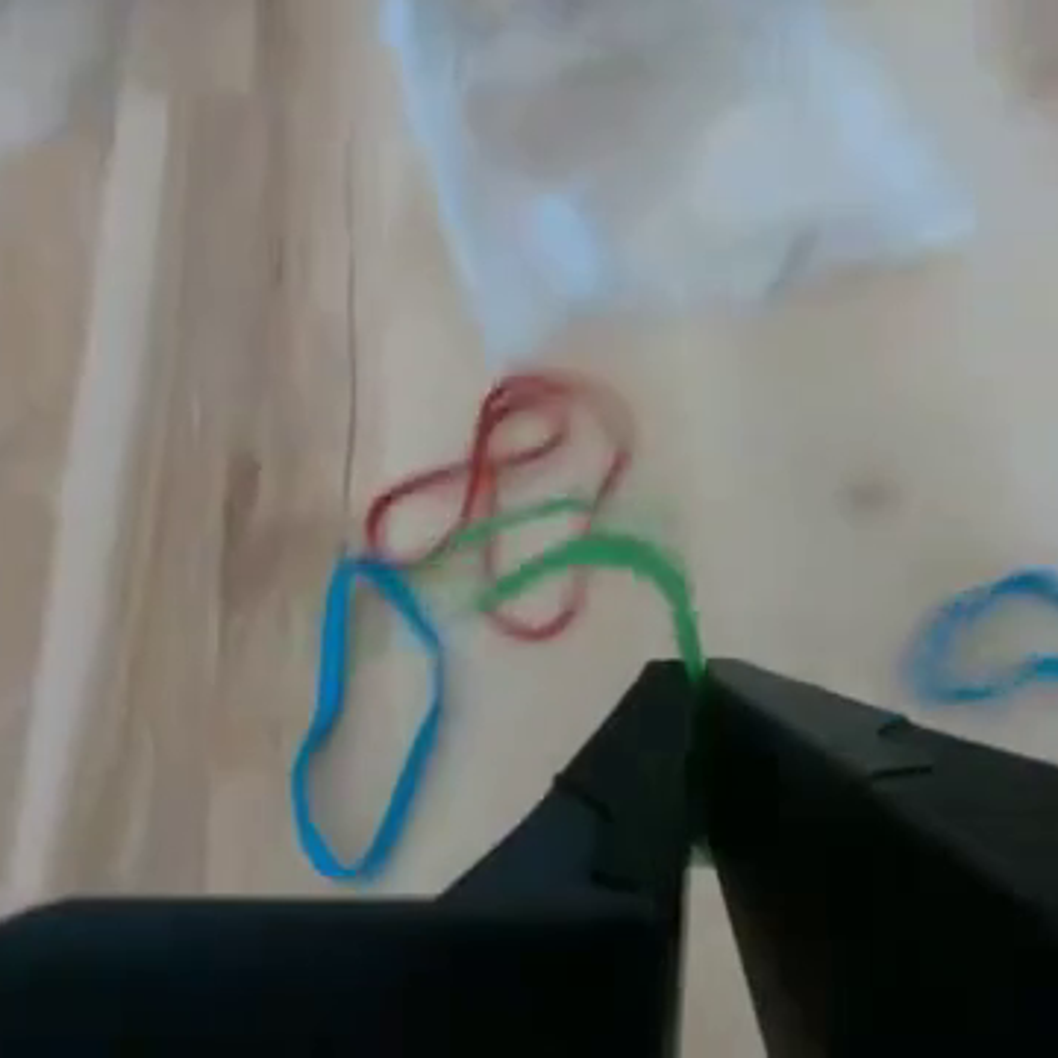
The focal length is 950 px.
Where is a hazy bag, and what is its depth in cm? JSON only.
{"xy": [680, 160], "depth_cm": 31.6}
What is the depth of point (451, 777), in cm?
22.7
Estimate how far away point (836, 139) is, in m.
0.322
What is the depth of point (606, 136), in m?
0.320
